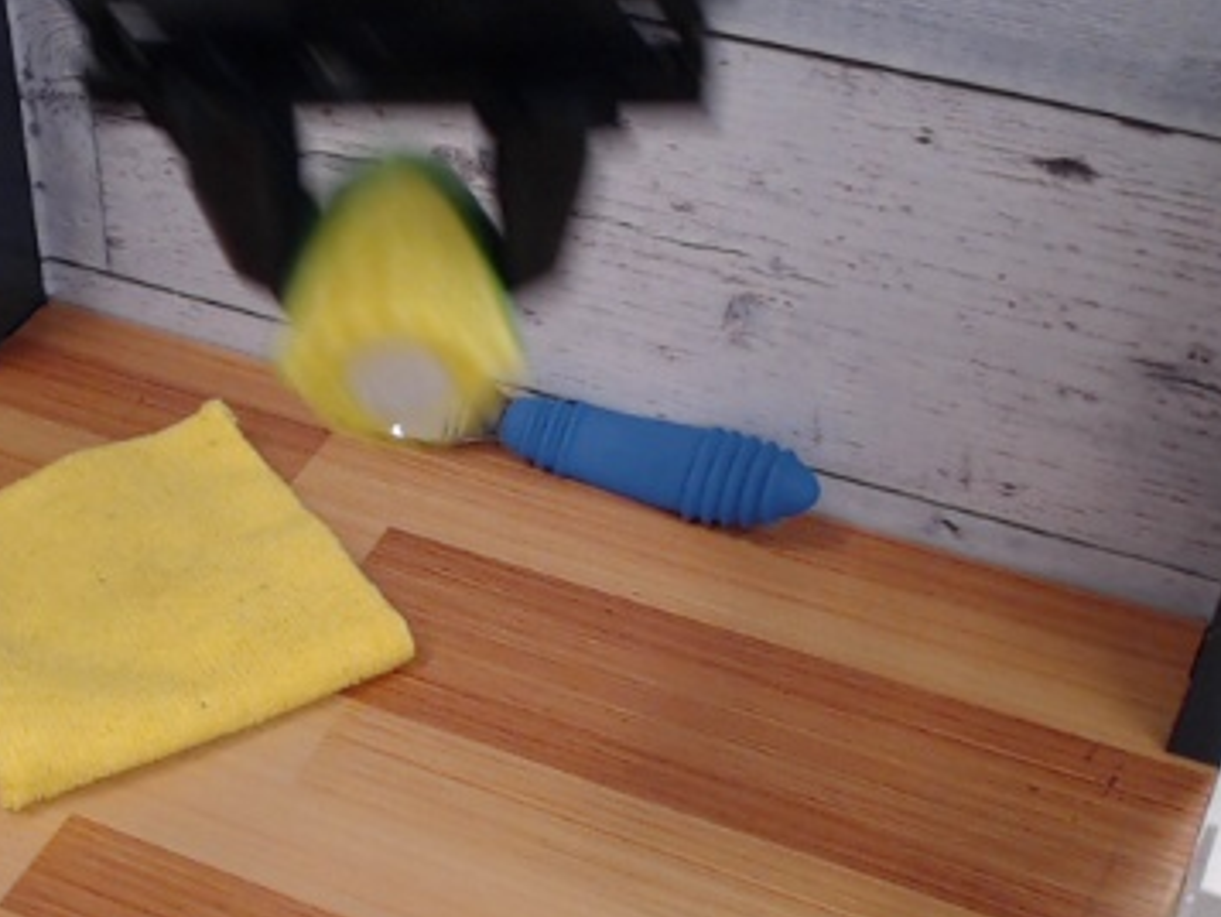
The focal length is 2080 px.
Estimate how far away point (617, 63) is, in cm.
33.0
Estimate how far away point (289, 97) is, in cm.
33.8
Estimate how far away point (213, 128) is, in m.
0.33
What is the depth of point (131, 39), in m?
0.34
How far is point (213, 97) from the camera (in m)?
0.33
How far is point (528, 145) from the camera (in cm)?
33.1
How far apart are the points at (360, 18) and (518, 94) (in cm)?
3.1
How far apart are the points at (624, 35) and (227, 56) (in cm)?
6.3
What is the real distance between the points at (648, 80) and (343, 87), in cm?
4.9
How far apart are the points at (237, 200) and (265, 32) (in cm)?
3.7
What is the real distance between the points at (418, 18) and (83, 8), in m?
0.05
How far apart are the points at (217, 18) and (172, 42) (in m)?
0.01
